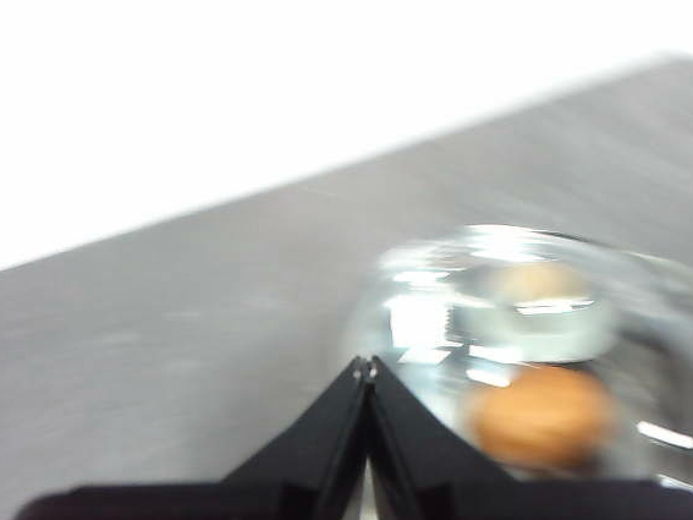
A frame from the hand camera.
Q: I want to know how far the potato near <543, 417> is from pixel <529, 258>.
A: 4.9 inches
Q: what depth is the potato near <543, 417> at
A: 14.1 inches
Q: What is the true 3D distance from pixel <598, 160> to pixel <28, 94>?
A: 27.4 inches
Q: what's the gap in depth from pixel <344, 386> to pixel <159, 398>
A: 16.5 inches
